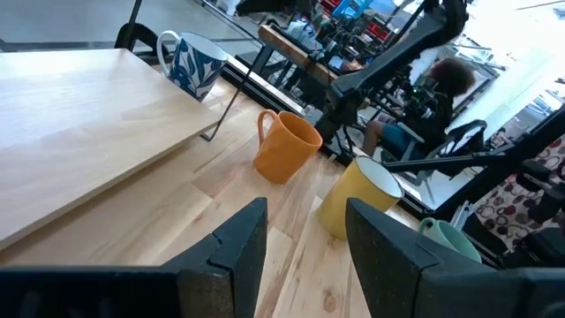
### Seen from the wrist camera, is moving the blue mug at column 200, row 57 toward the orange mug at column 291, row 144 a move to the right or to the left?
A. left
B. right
B

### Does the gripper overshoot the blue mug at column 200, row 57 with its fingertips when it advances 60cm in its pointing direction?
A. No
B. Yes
B

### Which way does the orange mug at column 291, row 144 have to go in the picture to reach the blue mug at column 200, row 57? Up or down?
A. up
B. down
A

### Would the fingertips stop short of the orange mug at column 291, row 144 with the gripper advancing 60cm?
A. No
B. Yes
A

